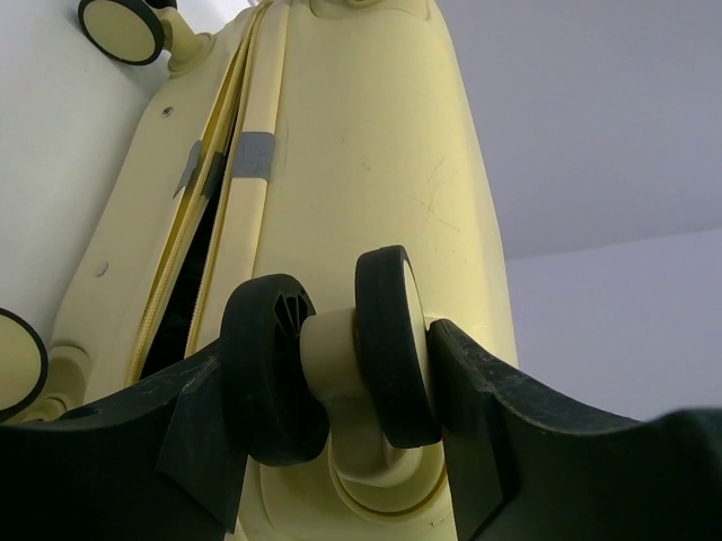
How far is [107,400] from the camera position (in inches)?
3.20

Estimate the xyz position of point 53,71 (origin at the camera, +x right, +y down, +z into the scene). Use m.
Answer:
(-0.203, -0.134, 0.286)

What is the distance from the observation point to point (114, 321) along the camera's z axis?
0.742ft

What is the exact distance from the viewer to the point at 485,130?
2.372ft

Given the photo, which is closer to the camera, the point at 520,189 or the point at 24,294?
the point at 24,294

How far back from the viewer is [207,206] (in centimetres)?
23.5

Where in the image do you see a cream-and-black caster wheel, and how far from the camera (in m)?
[381,338], 0.110 m

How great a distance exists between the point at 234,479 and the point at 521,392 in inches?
2.87

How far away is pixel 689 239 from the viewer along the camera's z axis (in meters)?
0.90

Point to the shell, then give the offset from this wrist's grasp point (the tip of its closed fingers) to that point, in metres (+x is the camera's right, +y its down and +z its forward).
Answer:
(361, 135), offset (0.005, -0.086, 0.070)

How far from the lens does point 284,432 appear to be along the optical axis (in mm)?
110

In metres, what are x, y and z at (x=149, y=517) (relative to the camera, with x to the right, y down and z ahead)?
(-0.035, 0.039, 0.071)

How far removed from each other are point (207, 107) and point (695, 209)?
0.92 metres

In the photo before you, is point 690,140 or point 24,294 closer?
point 24,294

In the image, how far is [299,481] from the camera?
0.15 metres

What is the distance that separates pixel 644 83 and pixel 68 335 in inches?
29.00

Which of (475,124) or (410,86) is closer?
(410,86)

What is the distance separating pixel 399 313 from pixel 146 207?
8.20 inches

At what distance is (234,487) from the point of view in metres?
0.11
